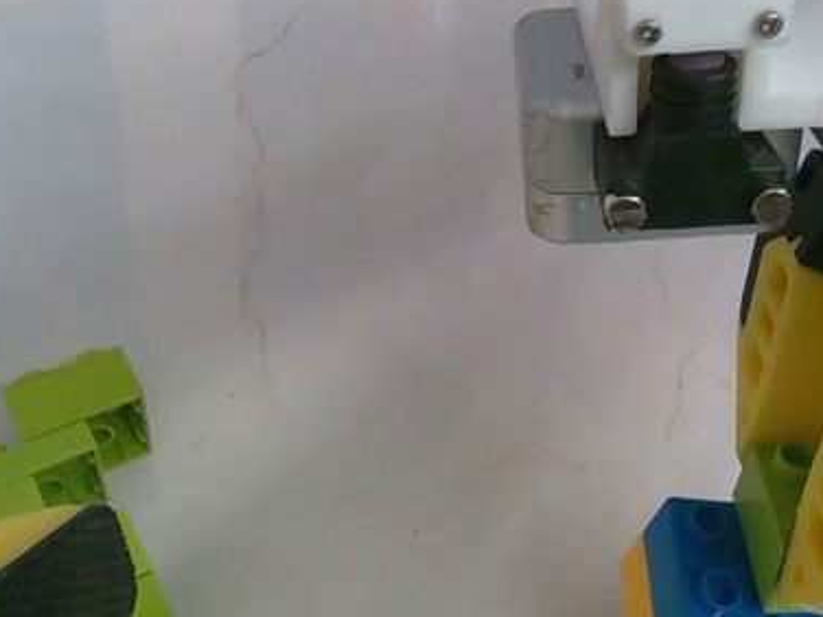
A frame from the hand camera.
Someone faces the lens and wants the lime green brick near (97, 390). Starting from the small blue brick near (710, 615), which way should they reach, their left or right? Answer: right
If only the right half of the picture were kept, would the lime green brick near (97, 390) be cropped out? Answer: yes
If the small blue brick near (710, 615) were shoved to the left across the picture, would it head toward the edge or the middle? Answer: the middle
